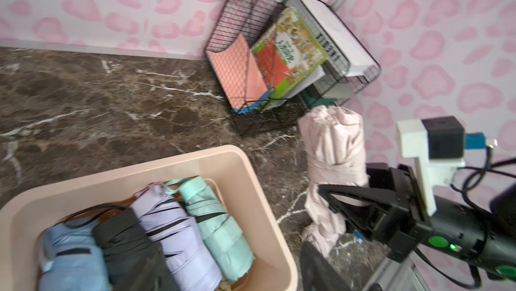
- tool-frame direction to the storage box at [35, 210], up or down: down
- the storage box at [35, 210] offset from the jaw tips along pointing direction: 9cm
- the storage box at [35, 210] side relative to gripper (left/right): left
